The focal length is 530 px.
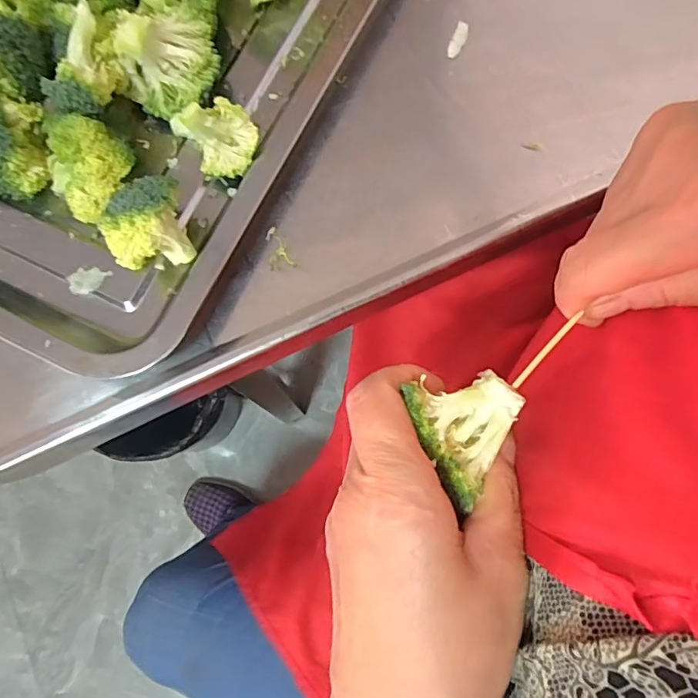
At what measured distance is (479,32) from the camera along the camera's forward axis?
0.913ft

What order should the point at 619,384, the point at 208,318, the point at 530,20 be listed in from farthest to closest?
the point at 530,20, the point at 208,318, the point at 619,384

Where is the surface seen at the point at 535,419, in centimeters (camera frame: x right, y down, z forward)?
(7.5, 2.8, 21.1)

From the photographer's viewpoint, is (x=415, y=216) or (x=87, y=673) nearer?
(x=415, y=216)

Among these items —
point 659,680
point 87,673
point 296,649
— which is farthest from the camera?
point 87,673

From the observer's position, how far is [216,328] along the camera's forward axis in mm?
250

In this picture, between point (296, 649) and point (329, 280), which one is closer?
point (329, 280)

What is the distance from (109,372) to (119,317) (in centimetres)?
3.4

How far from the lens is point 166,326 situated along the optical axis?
0.23 m

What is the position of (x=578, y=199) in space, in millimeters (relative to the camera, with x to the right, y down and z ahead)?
(113, -73, 260)

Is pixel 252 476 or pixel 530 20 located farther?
pixel 252 476

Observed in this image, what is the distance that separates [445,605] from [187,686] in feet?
1.27

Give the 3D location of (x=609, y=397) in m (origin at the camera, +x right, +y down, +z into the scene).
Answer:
(0.091, 0.017, 0.184)

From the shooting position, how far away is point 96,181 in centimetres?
24.6

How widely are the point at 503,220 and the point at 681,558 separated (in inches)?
6.66

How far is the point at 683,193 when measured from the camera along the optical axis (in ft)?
0.51

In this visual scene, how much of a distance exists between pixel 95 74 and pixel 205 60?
5.1cm

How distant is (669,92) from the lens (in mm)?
267

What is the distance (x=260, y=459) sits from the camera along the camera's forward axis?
3.129 feet

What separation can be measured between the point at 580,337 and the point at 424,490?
10.1cm

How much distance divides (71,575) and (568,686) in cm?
99.6

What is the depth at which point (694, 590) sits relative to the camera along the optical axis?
0.411 ft

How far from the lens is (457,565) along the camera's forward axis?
15.9 centimetres
